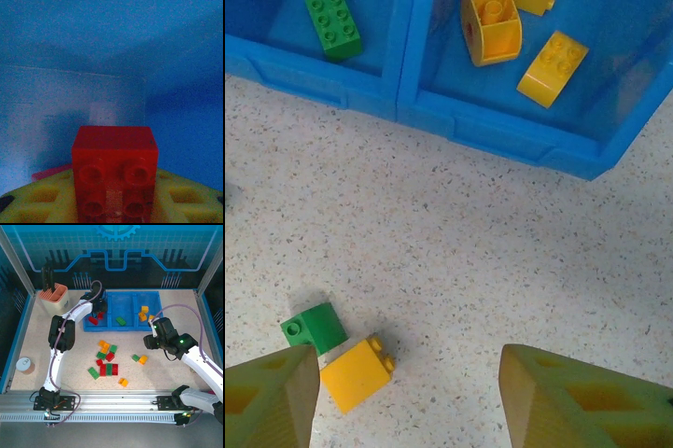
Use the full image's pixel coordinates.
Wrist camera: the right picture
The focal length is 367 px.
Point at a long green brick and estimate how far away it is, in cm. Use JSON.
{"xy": [332, 25], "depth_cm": 29.8}
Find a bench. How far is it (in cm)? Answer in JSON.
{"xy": [476, 241], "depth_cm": 28.5}
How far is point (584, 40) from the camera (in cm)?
31.8
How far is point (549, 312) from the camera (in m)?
0.274
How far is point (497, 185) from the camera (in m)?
0.295
